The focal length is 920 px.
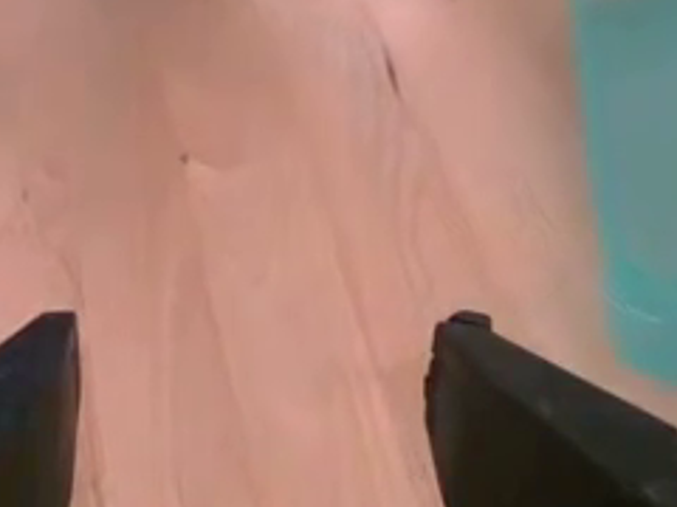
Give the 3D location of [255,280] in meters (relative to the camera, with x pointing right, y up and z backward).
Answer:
(-0.030, -0.009, -0.325)

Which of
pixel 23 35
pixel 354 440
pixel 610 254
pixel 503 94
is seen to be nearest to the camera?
pixel 610 254

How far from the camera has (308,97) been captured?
0.371 m

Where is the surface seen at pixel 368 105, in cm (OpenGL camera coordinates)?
(1.0, 5.8, -36.2)

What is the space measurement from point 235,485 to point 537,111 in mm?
172

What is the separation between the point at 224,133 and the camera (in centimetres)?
36.7

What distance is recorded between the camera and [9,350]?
8.7cm

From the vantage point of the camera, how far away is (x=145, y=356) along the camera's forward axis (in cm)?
31.4

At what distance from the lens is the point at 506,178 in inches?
13.09

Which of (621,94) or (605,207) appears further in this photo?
(621,94)

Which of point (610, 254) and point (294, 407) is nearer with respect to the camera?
point (610, 254)

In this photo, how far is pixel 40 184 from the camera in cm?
37.0

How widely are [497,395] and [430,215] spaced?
0.787ft

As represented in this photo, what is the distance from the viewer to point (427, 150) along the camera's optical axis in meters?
0.344

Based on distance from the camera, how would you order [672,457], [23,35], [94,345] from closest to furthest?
[672,457]
[94,345]
[23,35]

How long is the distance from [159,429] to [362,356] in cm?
7.0

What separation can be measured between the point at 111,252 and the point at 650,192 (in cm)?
18.9

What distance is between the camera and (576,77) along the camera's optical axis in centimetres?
35.3

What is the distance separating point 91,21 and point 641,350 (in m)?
0.287

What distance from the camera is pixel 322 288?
1.043ft

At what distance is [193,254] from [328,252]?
0.165 feet

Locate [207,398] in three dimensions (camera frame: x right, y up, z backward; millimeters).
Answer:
(-44, -48, -301)

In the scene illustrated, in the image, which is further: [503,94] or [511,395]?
[503,94]
